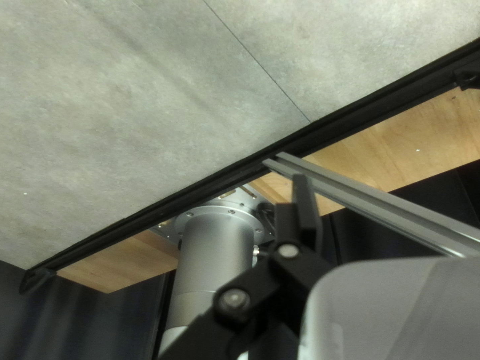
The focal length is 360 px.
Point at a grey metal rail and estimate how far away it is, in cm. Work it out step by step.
Position in the image: (379, 199)
Endpoints: (382, 224), (394, 195)
Size in pixels = √((394 - 382)² + (224 - 195)²) = 31 px
True size ≈ 2.2 cm
Depth = focal length · true size / size in pixels = 360 · 2.2 / 31 = 25.5 cm
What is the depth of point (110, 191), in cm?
45.9
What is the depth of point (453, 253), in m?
0.21
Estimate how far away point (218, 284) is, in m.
0.41
